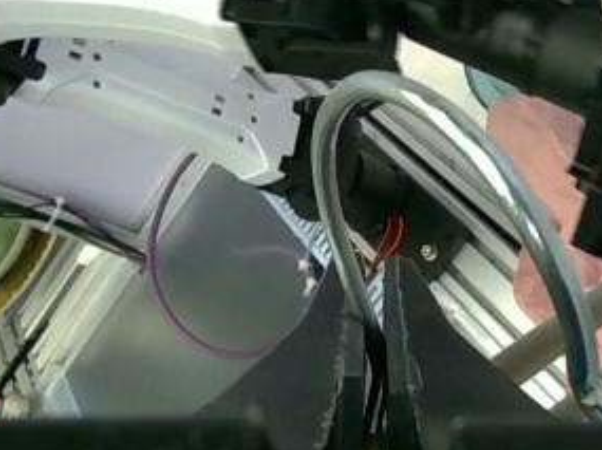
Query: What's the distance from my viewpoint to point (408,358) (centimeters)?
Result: I'd estimate 9.7 cm.
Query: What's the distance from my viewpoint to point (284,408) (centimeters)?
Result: I'd estimate 8.4 cm.
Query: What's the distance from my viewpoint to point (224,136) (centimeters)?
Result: I'd estimate 59.4 cm.
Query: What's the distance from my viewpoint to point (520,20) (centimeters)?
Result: I'd estimate 35.9 cm.
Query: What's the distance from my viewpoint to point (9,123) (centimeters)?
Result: I'd estimate 88.5 cm.
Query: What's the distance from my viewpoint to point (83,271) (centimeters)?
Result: I'd estimate 108.3 cm.
